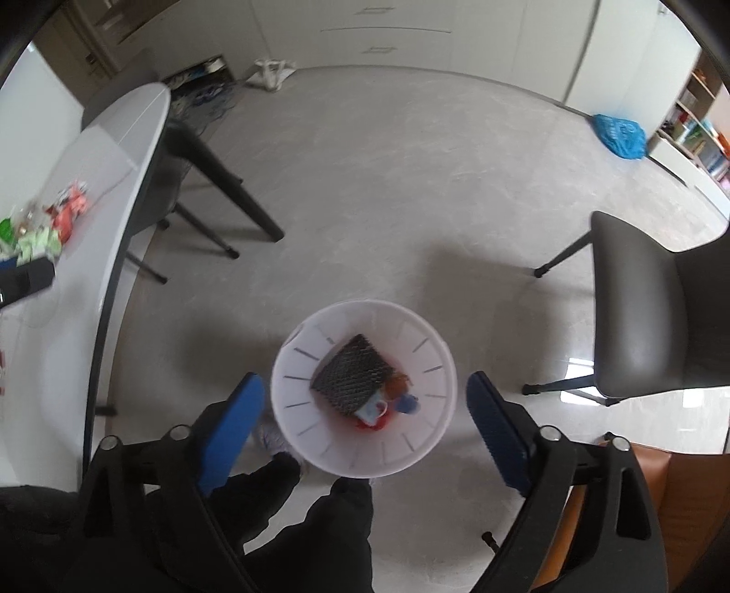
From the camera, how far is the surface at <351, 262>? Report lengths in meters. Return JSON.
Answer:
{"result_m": 0.986}
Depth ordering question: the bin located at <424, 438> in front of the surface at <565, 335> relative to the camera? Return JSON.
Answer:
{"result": true}
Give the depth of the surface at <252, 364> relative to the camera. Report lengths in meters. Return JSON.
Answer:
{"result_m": 0.921}
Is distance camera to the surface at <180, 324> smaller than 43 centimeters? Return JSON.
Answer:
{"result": false}
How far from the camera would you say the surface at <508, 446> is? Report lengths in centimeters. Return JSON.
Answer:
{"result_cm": 7.5}
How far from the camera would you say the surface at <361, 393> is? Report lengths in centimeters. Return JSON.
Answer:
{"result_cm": 46.1}
